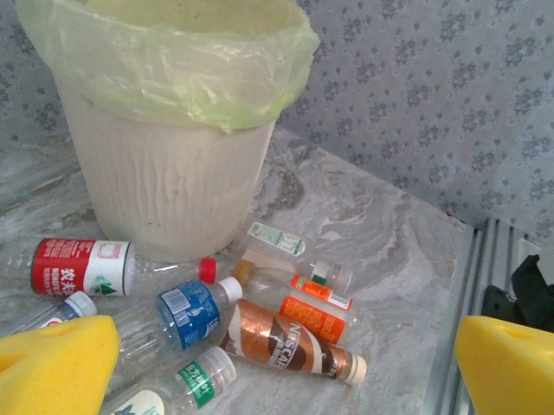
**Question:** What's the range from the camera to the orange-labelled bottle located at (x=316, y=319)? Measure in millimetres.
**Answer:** about 383 mm

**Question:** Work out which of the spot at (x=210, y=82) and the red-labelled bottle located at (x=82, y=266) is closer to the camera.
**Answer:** the spot at (x=210, y=82)

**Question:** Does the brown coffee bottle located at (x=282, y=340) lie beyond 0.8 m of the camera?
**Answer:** no

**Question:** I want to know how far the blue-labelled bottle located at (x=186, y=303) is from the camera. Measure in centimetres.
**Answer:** about 35.0 cm

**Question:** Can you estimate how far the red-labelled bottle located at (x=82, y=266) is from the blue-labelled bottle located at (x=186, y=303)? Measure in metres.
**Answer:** about 0.120 m

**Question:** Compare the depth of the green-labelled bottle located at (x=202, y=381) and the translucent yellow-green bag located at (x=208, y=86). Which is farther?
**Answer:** the green-labelled bottle

